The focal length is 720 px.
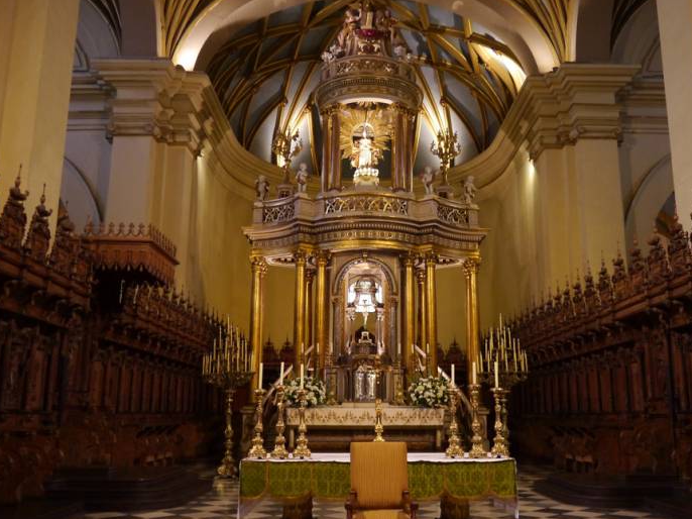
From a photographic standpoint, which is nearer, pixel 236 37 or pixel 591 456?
pixel 591 456

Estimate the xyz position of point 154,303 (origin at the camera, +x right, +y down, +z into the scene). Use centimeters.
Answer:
(-295, 68, 1126)

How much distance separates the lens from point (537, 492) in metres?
8.92

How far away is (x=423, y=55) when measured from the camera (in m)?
19.6

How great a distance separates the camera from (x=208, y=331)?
14.7 m

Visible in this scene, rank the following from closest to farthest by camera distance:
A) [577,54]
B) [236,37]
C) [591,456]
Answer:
[591,456]
[577,54]
[236,37]

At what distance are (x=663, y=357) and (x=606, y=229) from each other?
5.25 m

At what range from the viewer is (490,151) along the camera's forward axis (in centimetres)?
1858

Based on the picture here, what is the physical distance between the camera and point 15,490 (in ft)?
23.0

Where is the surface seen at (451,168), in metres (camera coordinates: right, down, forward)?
(2.87, -2.48, 19.64)

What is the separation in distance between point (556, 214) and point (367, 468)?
10.3 meters

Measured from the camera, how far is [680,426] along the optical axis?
316 inches

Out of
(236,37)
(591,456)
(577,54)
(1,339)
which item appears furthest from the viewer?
(236,37)

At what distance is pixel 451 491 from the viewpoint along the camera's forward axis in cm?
551

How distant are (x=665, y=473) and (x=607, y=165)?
7.09m

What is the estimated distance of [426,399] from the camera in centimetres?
1138

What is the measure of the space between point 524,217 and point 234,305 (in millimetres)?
7437

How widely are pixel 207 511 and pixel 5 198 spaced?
3.98m

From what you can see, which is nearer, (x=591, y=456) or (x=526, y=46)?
(x=591, y=456)

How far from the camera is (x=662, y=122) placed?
563 inches

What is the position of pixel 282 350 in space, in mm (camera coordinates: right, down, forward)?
(-1544, 2241, 17798)

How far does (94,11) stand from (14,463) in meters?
10.4
